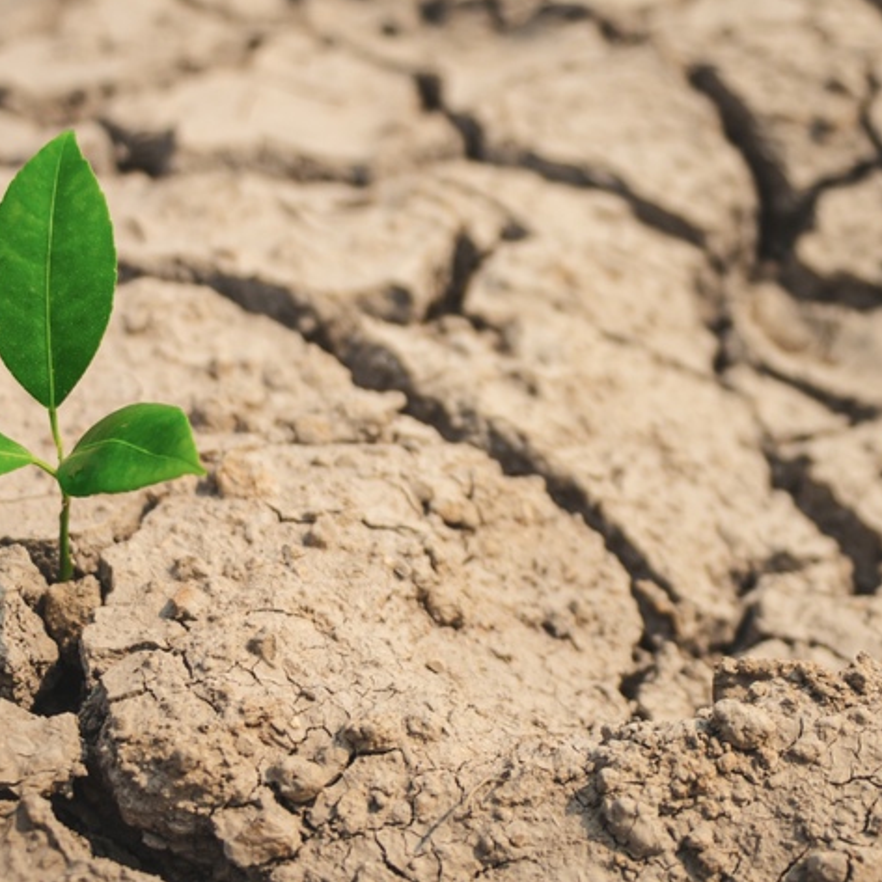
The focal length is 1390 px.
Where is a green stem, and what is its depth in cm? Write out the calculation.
Pixel: (62, 502)
Endpoints: (56, 405), (68, 580)
Size in the image = √((68 − 56)² + (580 − 405)²) = 175 px
Physical size ≈ 4.4 cm
Depth = focal length × physical size / size in the image = 1390 × 4.4 / 175 = 34.9 cm
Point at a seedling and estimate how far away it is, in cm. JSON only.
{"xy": [32, 345], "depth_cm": 35.1}
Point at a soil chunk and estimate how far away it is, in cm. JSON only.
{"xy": [698, 875], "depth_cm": 33.2}
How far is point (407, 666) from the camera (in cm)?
37.5
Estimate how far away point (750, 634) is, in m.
0.430
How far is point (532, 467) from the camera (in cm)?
44.4
